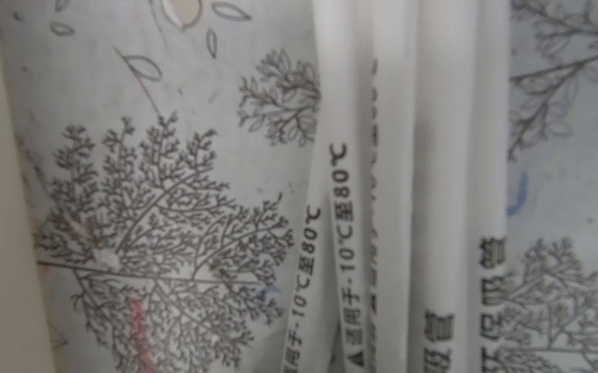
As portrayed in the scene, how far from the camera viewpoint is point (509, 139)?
83 millimetres

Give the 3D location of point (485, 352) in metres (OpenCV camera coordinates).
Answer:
(0.041, 0.034, 0.089)

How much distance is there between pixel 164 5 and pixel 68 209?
47 mm

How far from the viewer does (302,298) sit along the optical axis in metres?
0.088

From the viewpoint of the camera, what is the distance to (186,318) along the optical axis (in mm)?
93

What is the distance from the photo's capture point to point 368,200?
77 mm

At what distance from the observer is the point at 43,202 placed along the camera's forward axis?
8.7 centimetres

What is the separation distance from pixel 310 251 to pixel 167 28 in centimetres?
5.2

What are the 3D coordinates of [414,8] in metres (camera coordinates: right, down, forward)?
(0.019, -0.028, 0.069)

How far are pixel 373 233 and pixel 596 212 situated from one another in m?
0.049

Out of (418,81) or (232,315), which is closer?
(418,81)

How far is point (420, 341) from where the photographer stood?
79 mm

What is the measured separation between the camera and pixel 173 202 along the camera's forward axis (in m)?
0.087

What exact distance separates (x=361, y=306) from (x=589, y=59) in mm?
63

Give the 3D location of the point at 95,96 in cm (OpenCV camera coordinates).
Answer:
(-4.3, -1.8, 8.2)

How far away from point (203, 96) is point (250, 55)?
0.012m

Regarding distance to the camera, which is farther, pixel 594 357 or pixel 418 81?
pixel 594 357

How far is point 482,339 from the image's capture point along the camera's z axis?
0.088 m

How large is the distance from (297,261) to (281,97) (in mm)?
33

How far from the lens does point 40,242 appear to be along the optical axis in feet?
0.292
